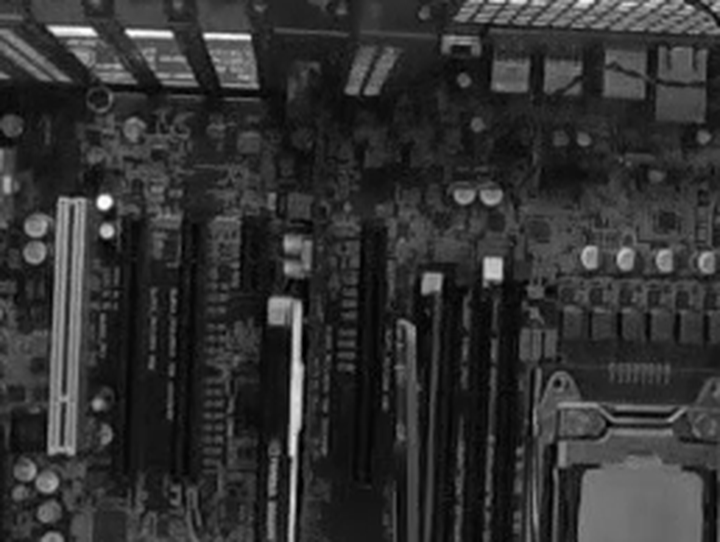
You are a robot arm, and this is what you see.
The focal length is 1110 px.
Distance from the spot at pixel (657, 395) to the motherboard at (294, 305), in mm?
147

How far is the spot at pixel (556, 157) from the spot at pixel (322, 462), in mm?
134

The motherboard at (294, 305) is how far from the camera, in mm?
316

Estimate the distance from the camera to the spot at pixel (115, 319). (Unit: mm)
379

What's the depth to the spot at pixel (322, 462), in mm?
385

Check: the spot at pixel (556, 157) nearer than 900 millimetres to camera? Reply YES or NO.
YES

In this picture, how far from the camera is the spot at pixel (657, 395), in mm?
390

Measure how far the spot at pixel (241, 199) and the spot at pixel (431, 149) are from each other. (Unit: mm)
68

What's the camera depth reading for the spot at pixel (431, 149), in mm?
387

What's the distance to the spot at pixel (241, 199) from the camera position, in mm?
383

